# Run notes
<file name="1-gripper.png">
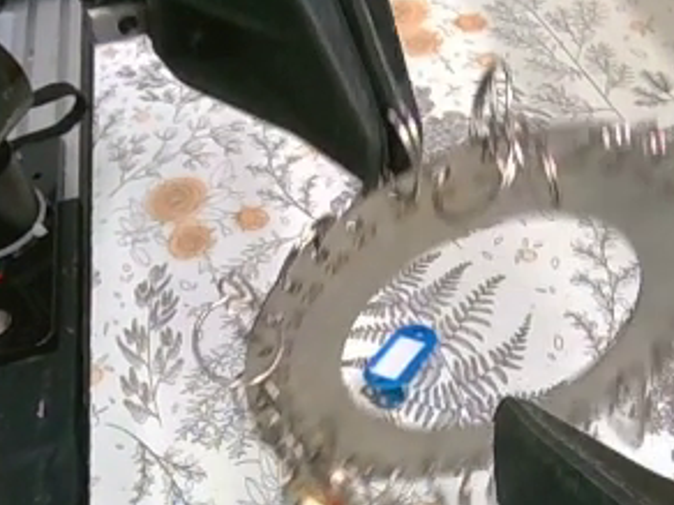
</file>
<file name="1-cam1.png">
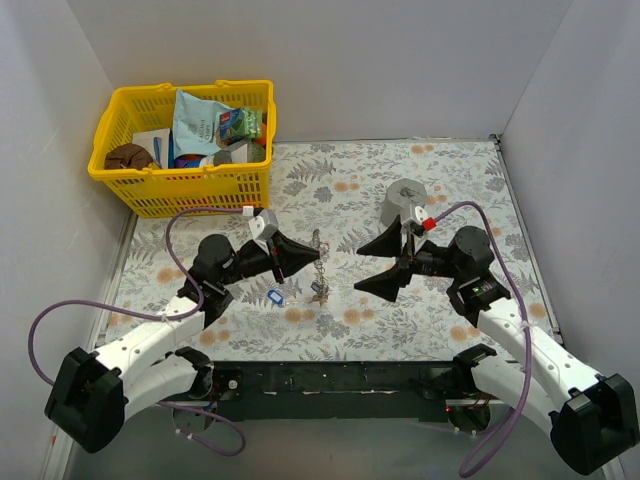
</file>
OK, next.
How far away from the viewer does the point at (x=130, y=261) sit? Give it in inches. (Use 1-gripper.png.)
approximately 20.9 inches

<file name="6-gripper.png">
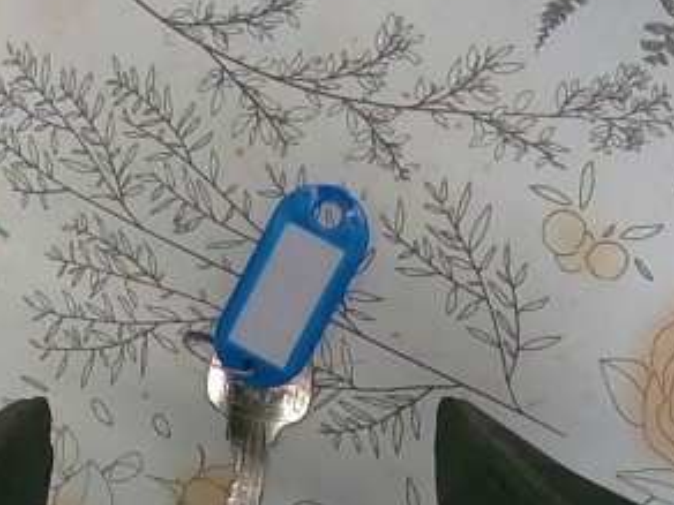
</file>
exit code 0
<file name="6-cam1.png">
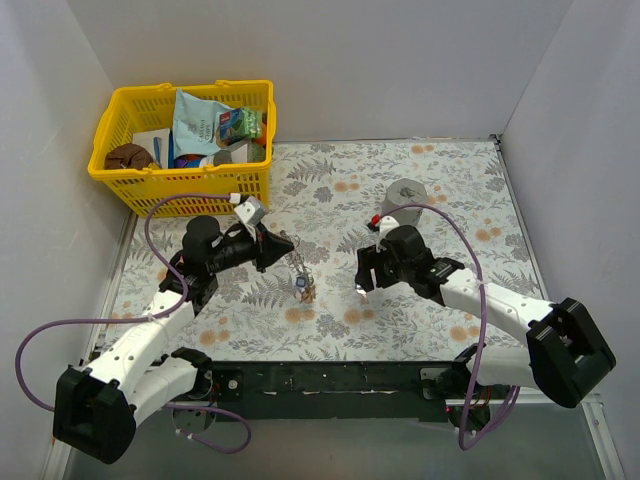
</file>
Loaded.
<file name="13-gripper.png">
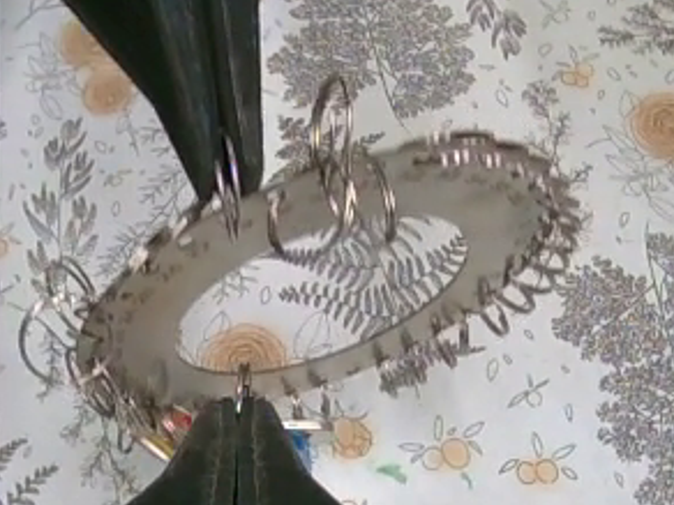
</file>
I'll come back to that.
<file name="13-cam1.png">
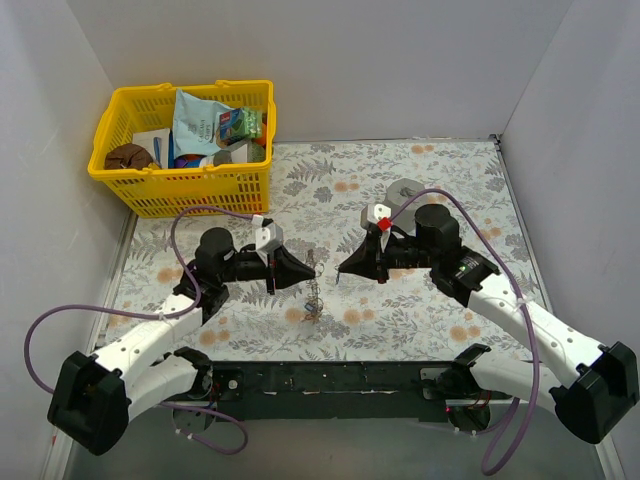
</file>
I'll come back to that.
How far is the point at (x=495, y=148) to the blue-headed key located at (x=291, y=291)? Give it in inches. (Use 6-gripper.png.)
approximately 2.1 inches

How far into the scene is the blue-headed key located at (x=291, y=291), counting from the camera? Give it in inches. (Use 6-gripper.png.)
approximately 8.1 inches

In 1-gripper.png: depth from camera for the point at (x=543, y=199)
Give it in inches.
approximately 8.2 inches

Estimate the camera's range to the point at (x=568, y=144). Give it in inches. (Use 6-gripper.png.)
approximately 7.7 inches

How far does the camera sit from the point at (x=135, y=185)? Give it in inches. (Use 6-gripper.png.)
approximately 8.3 inches

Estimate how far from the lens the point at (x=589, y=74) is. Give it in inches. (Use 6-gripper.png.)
approximately 7.7 inches

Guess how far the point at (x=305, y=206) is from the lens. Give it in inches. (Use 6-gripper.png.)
approximately 8.0 inches

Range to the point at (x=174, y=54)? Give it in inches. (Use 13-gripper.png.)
approximately 7.1 inches

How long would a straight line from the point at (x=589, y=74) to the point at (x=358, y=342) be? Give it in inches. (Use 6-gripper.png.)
approximately 2.9 inches

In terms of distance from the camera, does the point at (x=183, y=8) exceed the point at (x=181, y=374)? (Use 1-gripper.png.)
no

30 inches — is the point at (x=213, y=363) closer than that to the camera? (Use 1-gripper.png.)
yes

